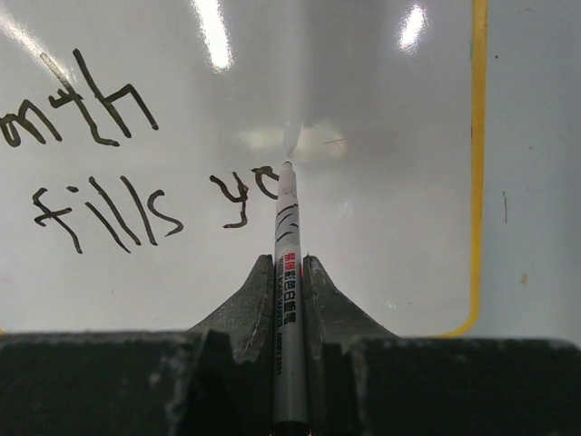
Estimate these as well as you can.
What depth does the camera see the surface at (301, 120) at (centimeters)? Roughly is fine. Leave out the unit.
19

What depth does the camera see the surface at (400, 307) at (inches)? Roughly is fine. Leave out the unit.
10

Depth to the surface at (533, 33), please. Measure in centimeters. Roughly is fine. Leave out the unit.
33

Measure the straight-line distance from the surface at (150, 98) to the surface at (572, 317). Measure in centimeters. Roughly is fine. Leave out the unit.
32

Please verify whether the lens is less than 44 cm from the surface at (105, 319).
Yes

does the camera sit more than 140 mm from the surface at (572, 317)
Yes

